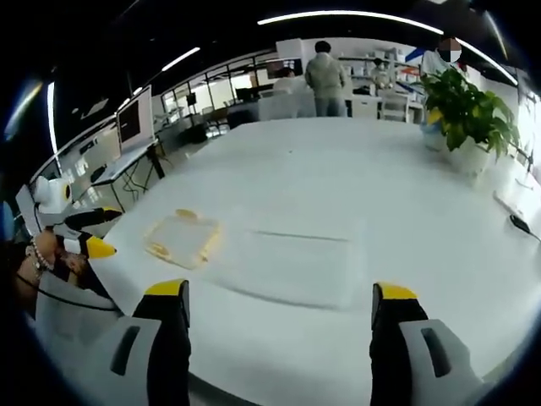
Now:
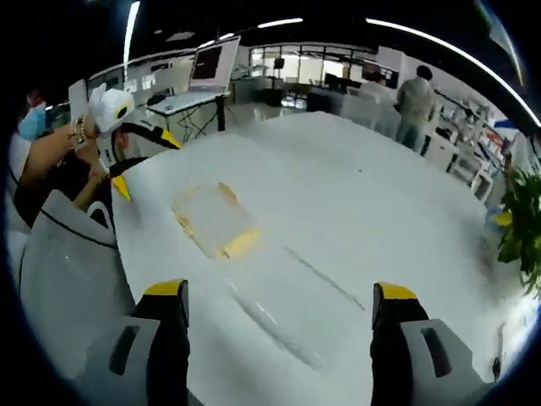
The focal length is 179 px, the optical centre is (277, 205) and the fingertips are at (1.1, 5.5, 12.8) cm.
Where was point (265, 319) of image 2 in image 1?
[266, 292]
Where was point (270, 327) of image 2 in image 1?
[274, 297]
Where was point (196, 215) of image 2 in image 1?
[167, 241]
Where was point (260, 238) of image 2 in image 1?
[228, 233]
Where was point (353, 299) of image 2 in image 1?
[340, 239]
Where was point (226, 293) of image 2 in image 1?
[219, 288]
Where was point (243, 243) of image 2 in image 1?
[215, 244]
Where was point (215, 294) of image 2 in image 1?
[210, 294]
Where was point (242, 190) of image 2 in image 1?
[198, 209]
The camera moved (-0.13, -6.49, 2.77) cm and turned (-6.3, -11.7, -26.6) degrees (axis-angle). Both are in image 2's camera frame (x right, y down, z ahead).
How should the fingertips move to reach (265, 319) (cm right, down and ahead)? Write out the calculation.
Same point in image 1: (266, 292)
Lens distortion: too large to triangulate
Depth ≈ 19.0 cm
Right of the camera ≈ -1.4 cm
Down from the camera ≈ 14.1 cm
From the fingertips = (right, down, depth) - fingertips = (-1.4, 14.1, 19.0) - (1.1, 5.5, 12.8) = (-2.5, 8.6, 6.2) cm
Between the fingers? no
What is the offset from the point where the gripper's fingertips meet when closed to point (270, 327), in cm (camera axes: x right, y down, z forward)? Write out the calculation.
Same point in image 1: (274, 297)
Lens distortion: too large to triangulate
Depth ≈ 18.3 cm
Right of the camera ≈ -0.8 cm
Down from the camera ≈ 15.0 cm
From the fingertips = (right, down, depth) - fingertips = (-0.8, 15.0, 18.3) - (1.1, 5.5, 12.8) = (-1.9, 9.5, 5.5) cm
Between the fingers? no
